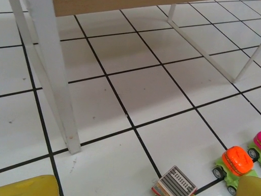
1. is the gripper right of the vehicles at (236, 162)
(yes/no)
No
2. Please estimate how far the vehicles at (236, 162) lies ahead of the gripper tips along its pointing axis. Round it. Say it as you would aloud.
Ten centimetres
